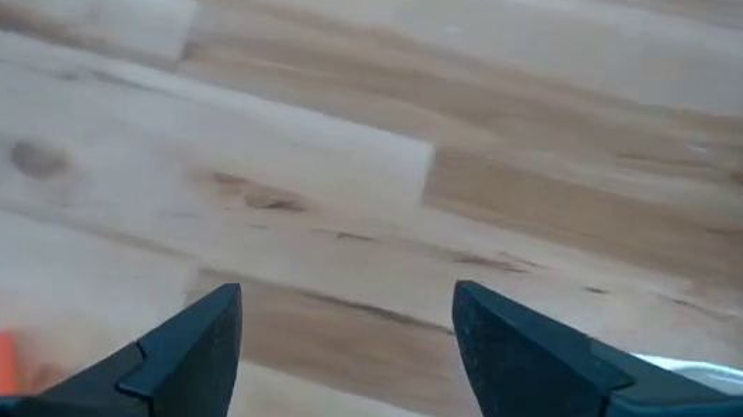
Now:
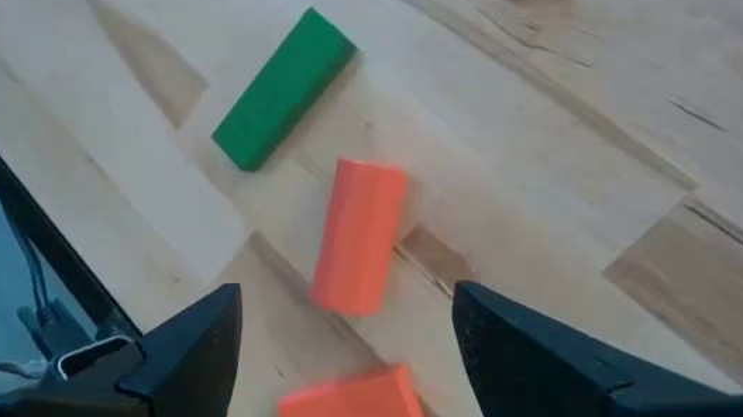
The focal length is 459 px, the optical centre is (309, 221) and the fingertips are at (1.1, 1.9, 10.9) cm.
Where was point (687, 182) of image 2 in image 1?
[189, 255]
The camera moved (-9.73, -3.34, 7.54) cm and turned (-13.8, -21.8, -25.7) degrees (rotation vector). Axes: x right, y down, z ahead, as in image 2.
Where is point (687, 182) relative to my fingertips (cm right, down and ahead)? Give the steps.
Match in image 1: (189, 255)
Lens distortion: small
Corrected for the turn = (189, 255) rotated by (13.8, 21.8, 25.7) degrees = (383, 130)
Shift in x = 383 - 687 = -304 px
Pixels from centre = 383 - 309 = 74 px
Depth = (focal length · move right - pixels from centre · move ahead) / shift = (459 · (-9.73) - 74 · 7.54) / (-304) = (-4466.07 - 557.96) / (-304) = -5024.03 / (-304) = 16.5 cm
Right of the camera ≈ 13.8 cm
Down from the camera ≈ -1.4 cm
From the fingertips = (right, down, depth) - fingertips = (13.8, -1.4, 16.5) - (1.1, 1.9, 10.9) = (12.7, -3.3, 5.6) cm
Would the fingertips close on that exact spot? no
